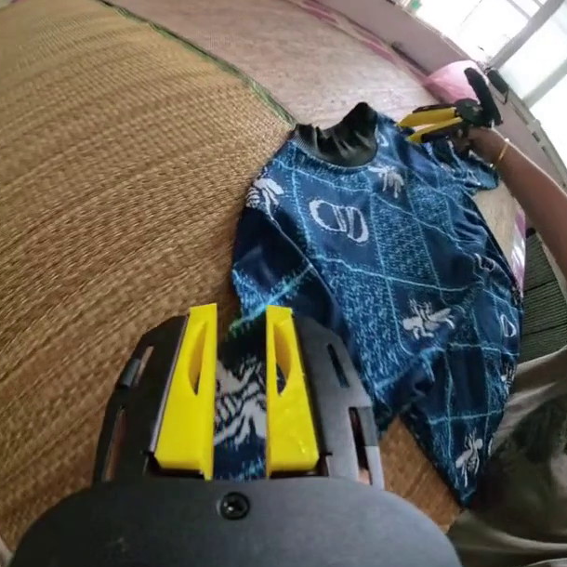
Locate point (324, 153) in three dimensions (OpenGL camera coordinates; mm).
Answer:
(54, 159, -301)

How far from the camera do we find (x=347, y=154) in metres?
0.319

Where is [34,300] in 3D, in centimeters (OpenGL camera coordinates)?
(-18.4, -0.9, -13.6)

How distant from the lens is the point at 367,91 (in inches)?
19.62

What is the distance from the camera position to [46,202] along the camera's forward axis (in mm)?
160

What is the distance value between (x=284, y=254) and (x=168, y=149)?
0.521ft

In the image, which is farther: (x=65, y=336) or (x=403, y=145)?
(x=403, y=145)

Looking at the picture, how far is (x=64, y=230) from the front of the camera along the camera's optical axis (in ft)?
0.528

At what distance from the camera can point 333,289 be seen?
226mm

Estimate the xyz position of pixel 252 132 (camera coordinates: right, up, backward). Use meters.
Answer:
(-0.032, 0.180, -0.280)

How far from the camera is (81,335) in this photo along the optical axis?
145 mm

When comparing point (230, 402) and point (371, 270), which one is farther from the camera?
point (371, 270)

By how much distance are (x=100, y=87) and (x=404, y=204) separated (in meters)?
0.432

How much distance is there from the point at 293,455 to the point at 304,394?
21mm

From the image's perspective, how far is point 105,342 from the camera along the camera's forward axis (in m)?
0.151

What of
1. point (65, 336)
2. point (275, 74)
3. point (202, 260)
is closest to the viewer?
point (65, 336)

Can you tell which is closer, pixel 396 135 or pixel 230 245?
pixel 230 245

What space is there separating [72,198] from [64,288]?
0.085 meters

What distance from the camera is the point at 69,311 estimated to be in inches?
5.73

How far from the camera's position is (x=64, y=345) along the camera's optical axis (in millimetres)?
137

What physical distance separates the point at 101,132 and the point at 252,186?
17.5 centimetres

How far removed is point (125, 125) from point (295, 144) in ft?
0.626

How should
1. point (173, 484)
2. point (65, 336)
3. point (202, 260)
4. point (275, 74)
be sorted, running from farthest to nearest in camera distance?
1. point (275, 74)
2. point (202, 260)
3. point (65, 336)
4. point (173, 484)
